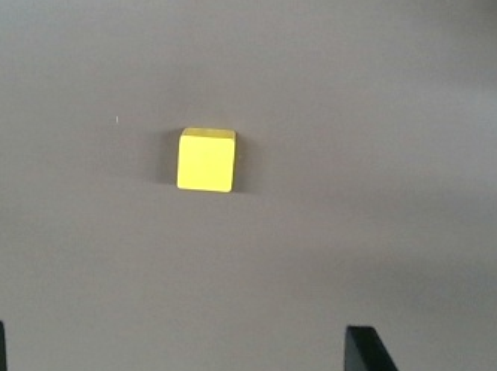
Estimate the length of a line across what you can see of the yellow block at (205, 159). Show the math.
Real span ≈ 4.9 cm
Edge pixels: (178, 157), (233, 161)
Apparent span = √((233 − 178)² + (161 − 157)²) = 55 px
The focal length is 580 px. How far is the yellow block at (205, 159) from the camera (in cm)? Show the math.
Distance from the camera = focal length × real span / apparent span = 580 × 4.9 / 55 = 51.7 cm
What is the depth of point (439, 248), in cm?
57.6
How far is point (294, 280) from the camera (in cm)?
58.8
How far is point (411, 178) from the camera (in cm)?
56.6
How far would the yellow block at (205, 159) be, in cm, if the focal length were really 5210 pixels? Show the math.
Distance from the camera = focal length × real span / apparent span = 5210 × 4.9 / 55 = 464.2 cm
